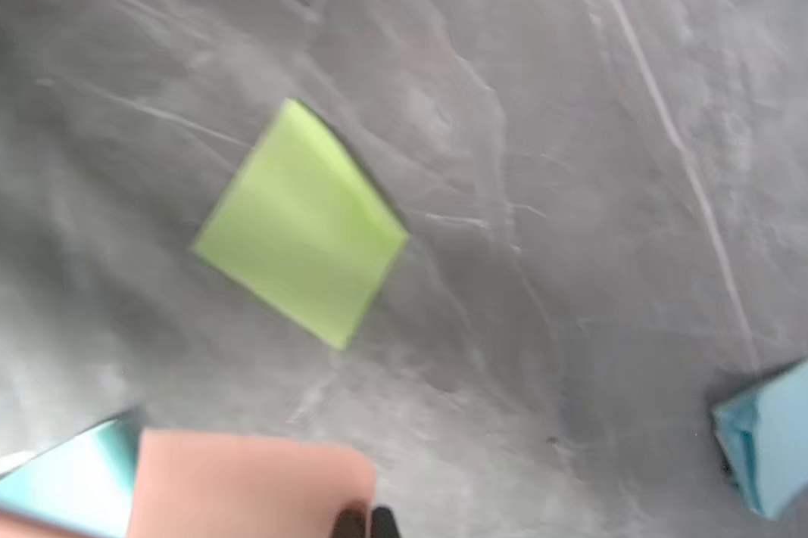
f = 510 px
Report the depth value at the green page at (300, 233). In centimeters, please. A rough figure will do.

Somewhere near 22 cm.

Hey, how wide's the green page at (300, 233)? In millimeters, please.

About 76 mm.

